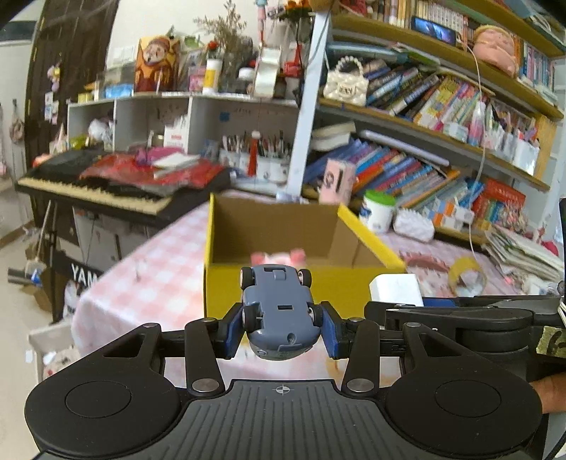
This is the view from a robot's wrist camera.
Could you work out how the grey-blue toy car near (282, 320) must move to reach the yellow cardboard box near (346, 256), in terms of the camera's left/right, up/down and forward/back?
right by 111 mm, up by 17 mm, forward by 328 mm

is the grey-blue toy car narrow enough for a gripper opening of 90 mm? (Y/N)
Y

